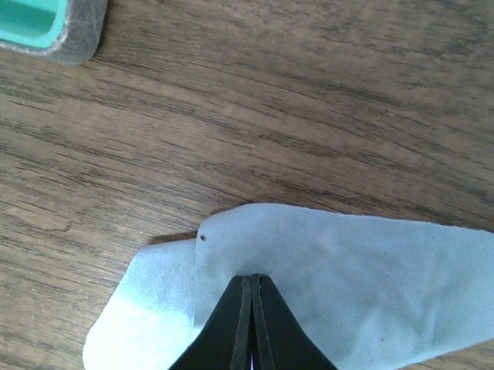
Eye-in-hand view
Query: Which side of the fingers is the light blue cloth at (387, 293) on, and how far over?
(A) 0.041 m left (B) 0.041 m right
Result: B
